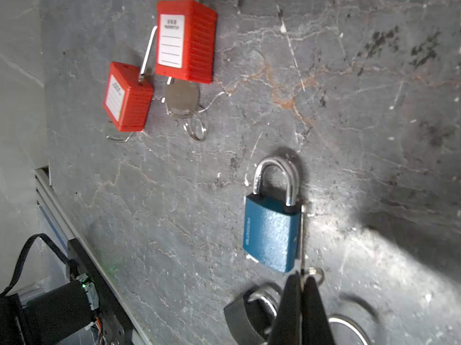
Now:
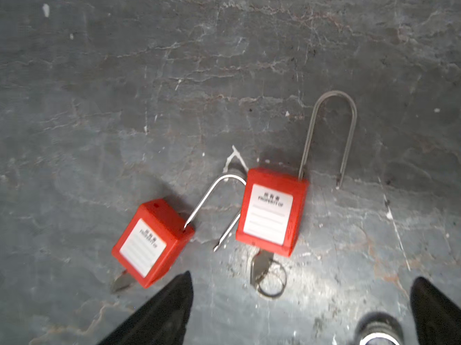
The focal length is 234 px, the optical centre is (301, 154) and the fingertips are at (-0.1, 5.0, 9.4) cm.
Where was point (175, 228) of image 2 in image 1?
[131, 79]
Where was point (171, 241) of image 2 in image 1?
[126, 88]
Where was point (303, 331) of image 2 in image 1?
[224, 172]
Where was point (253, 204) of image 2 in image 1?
[162, 35]
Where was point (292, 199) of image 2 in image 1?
[184, 19]
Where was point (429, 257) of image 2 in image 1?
[323, 69]
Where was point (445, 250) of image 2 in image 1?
[339, 56]
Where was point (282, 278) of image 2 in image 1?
[206, 122]
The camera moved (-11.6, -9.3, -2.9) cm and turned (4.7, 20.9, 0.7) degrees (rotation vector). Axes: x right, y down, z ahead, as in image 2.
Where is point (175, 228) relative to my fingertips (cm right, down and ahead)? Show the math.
In image 1: (131, 79)
Lens distortion: small
Corrected for the turn = (131, 79) rotated by (-4.7, -20.9, -0.7) degrees = (-49, 74)
Parallax in x = -49 - 175 = -224 px
Pixels from centre = -49 - 301 = -350 px
Depth = (focal length * move right - pixels from centre * move ahead) / parallax = (234 * (-11.6) - (-350) * (-2.9)) / (-224) = (-2714.4 - 1015) / (-224) = -3729.4 / (-224) = 16.6 cm
Right of the camera ≈ -8.9 cm
Down from the camera ≈ 5.0 cm
From the fingertips = (right, down, depth) - fingertips = (-8.9, 5.0, 16.6) - (-0.1, 5.0, 9.4) = (-8.8, 0.0, 7.2) cm
Between the fingers? no
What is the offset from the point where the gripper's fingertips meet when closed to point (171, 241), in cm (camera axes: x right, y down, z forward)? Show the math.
In image 1: (126, 88)
Lens distortion: small
Corrected for the turn = (126, 88) rotated by (-4.7, -20.9, -0.7) degrees = (-61, 85)
Parallax in x = -61 - 171 = -232 px
Pixels from centre = -61 - 301 = -362 px
Depth = (focal length * move right - pixels from centre * move ahead) / parallax = (234 * (-11.6) - (-362) * (-2.9)) / (-232) = (-2714.4 - 1049.8) / (-232) = -3764.2 / (-232) = 16.2 cm
Right of the camera ≈ -8.9 cm
Down from the camera ≈ 5.7 cm
From the fingertips = (right, down, depth) - fingertips = (-8.9, 5.7, 16.2) - (-0.1, 5.0, 9.4) = (-8.8, 0.7, 6.8) cm
Between the fingers? no
